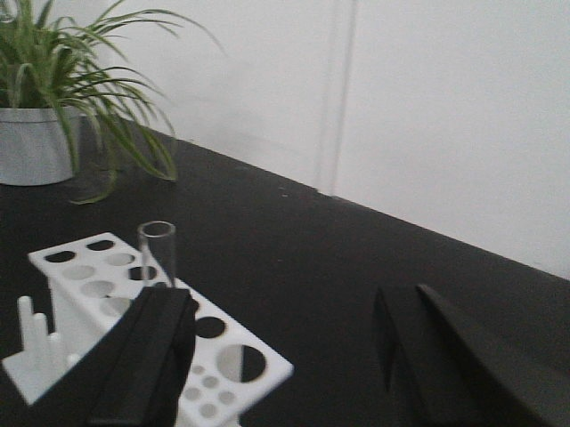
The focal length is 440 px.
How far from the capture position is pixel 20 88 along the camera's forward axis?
2.181 ft

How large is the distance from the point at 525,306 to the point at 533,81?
300 millimetres

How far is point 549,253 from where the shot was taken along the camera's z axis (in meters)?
0.633

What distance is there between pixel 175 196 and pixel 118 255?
1.272 feet

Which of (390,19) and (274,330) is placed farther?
(390,19)

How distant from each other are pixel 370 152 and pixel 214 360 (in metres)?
0.575

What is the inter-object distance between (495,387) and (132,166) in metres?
0.879

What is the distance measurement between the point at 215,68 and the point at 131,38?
318 millimetres

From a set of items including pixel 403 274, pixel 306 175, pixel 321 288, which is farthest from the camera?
pixel 306 175

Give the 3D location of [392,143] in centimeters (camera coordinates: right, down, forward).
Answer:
(18.4, -9.3, 75.2)

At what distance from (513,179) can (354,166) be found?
0.265 meters

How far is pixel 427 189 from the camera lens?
0.729m

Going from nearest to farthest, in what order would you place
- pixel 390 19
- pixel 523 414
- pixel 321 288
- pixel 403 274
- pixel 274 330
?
1. pixel 523 414
2. pixel 274 330
3. pixel 321 288
4. pixel 403 274
5. pixel 390 19

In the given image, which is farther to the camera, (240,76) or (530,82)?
(240,76)

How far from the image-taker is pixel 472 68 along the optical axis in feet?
2.123

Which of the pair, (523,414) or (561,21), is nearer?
(523,414)

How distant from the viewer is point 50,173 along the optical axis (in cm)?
74.0

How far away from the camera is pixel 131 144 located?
32.67 inches

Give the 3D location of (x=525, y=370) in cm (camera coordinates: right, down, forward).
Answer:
(4.0, 2.9, 7.4)

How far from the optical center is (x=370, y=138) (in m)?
0.776

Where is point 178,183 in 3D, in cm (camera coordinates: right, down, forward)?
(-19.7, -2.6, 82.2)

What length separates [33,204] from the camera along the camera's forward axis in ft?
2.206

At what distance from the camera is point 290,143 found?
2.927ft
